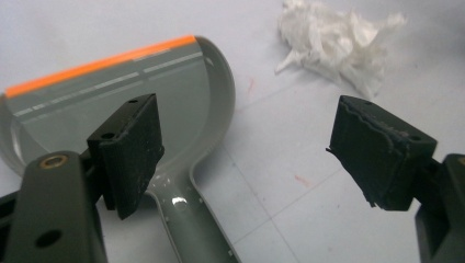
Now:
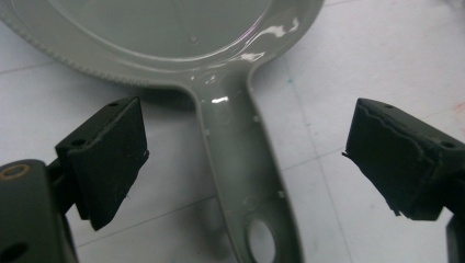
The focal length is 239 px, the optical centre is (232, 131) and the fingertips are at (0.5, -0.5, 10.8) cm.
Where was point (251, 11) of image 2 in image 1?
[195, 125]
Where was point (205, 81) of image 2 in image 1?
[163, 184]
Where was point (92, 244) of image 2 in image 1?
out of view
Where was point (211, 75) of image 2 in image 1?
[166, 178]
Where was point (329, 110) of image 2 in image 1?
[269, 178]
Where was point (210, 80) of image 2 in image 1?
[167, 183]
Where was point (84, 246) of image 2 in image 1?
out of view
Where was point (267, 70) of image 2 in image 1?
[214, 161]
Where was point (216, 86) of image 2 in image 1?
[171, 185]
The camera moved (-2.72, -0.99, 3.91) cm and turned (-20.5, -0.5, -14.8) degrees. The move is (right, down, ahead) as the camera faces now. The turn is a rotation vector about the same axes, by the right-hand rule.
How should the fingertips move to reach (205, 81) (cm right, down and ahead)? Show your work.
In image 1: (163, 184)
Lens distortion: small
With the camera's turn undone = (163, 184) rotated by (20.5, 0.5, 14.8) degrees = (165, 79)
Shift in x = 165 - 205 = -40 px
Pixels from centre = 165 - 232 = -67 px
Depth = (focal length * move right - pixels from centre * move ahead) / shift = (239 * (-2.72) - (-67) * 3.91) / (-40) = (-650.08 - (-261.97)) / (-40) = -388.11 / (-40) = 9.7 cm
Right of the camera = (x - centre x) * depth / focal length = (205 - 232) * 9.7 / 239 = -1.1 cm
Down from the camera = (y - centre y) * depth / focal length = (81 - 131) * 9.7 / 239 = -2.0 cm
From the fingertips = (right, down, depth) - fingertips = (-1.1, -2.0, 9.7) - (0.5, -0.5, 10.8) = (-1.6, -1.5, -1.1) cm
Between the fingers? no
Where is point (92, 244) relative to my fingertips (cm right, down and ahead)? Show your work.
In image 1: out of view, so can't triangulate
Depth by eye: about 11.5 cm
Right of the camera = (x - centre x) * depth / focal length = (92 - 232) * 11.5 / 239 = -6.7 cm
Down from the camera = (y - centre y) * depth / focal length = (244 - 131) * 11.5 / 239 = 5.4 cm
From the fingertips = (right, down, depth) - fingertips = (-6.7, 5.4, 11.5) - (0.5, -0.5, 10.8) = (-7.2, 5.9, 0.7) cm
Between the fingers? no
